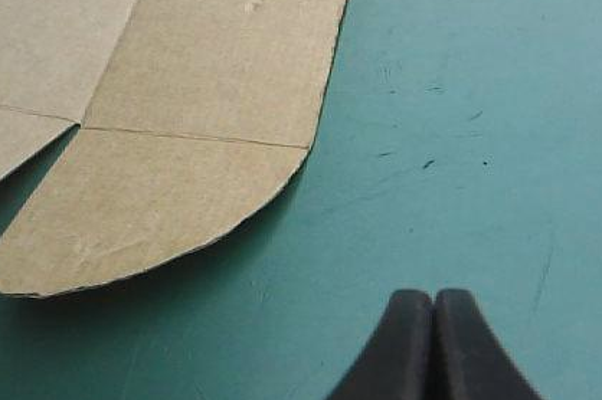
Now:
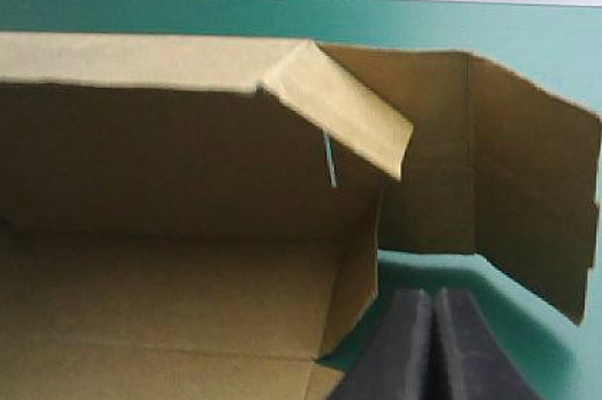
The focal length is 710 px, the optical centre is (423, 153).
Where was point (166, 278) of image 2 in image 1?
out of view
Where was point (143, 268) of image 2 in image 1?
out of view
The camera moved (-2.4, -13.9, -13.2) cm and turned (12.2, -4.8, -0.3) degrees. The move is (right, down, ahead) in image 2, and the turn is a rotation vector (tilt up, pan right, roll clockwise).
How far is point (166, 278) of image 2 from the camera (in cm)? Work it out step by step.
Same point in image 1: out of view, so can't triangulate
Depth by eye ≈ 54.1 cm
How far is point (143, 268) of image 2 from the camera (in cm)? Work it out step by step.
Same point in image 1: out of view, so can't triangulate
Depth by eye ≈ 54.9 cm
